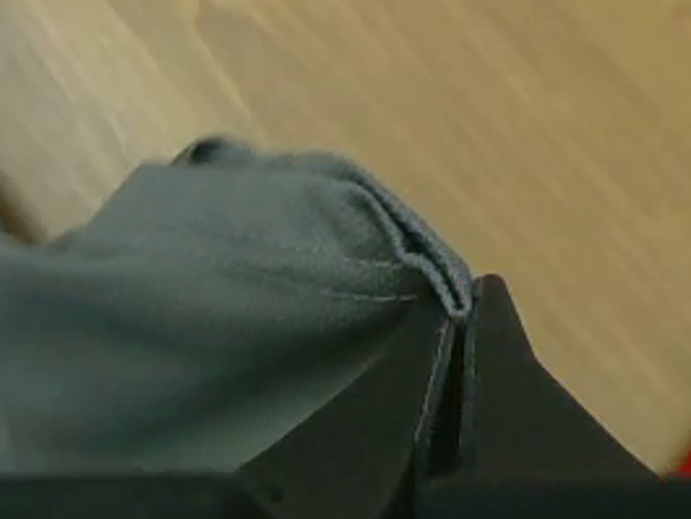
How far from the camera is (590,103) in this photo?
432 millimetres

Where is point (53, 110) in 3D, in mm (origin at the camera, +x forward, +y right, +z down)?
(427, -115, -60)

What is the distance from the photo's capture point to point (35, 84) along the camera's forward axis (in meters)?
0.429

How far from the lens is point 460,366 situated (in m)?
0.109

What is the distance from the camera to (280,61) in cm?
43.3

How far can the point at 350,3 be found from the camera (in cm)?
43.9

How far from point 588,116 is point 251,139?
0.467ft

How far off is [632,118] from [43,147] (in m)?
0.243

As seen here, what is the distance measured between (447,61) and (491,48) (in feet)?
0.068

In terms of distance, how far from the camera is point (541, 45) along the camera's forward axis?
1.432 feet

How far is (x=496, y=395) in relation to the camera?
3.91 inches

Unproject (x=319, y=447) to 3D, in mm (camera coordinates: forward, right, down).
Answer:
(89, -2, 16)

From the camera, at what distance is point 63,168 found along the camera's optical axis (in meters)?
0.422

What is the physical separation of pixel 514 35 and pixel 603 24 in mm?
41

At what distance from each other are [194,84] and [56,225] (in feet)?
0.253

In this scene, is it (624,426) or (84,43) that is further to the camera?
(84,43)

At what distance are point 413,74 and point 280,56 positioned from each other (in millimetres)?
56

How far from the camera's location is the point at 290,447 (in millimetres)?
90

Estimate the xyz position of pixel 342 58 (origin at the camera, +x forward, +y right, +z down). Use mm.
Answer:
(434, -1, -85)
